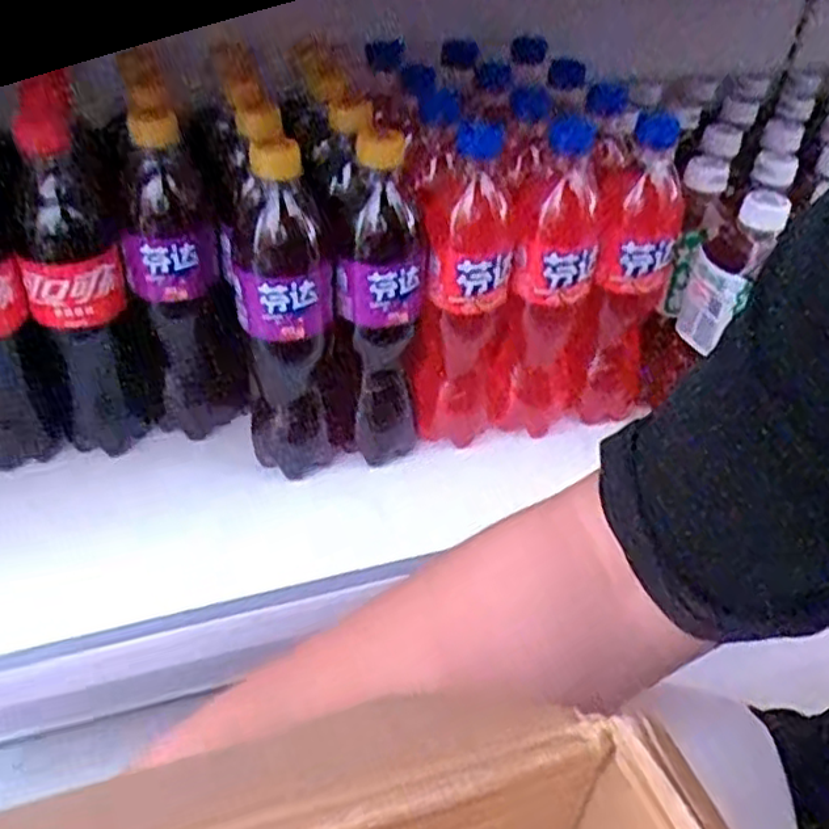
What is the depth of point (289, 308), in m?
0.515
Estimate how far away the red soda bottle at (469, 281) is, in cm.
57.2
